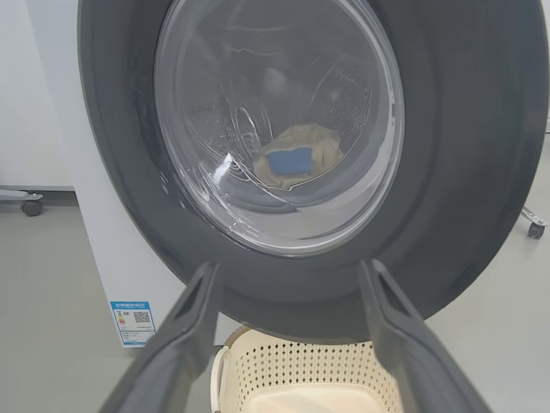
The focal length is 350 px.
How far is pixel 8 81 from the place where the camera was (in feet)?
3.375

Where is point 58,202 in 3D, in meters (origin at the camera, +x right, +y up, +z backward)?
(-0.772, 0.014, -1.253)

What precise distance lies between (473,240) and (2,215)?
1.411 m

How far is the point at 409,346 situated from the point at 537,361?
0.814m

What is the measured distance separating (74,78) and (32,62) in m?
0.760

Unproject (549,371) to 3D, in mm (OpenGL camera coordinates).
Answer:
(534, -320, -623)

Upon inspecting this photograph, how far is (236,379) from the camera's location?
50.9cm

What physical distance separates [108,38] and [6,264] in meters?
0.811

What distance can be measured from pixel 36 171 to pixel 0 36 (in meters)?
0.394

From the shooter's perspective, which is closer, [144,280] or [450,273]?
[450,273]

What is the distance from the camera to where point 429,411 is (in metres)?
0.057

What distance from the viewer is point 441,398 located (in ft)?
0.189

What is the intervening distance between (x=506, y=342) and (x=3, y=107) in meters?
1.476

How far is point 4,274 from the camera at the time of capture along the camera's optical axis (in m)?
0.866

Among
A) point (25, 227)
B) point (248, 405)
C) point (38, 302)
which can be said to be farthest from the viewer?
point (25, 227)

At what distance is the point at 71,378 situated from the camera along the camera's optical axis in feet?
1.942

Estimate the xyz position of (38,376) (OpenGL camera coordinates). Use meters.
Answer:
(-0.419, -0.302, -0.594)

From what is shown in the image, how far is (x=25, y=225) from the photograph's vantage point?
111.2 centimetres

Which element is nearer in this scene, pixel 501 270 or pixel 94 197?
pixel 94 197

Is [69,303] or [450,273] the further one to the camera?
[69,303]

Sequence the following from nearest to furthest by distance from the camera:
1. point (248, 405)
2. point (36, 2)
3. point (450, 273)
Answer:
point (450, 273), point (36, 2), point (248, 405)

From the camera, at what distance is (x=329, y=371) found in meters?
0.571

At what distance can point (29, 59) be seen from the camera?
1.001 metres
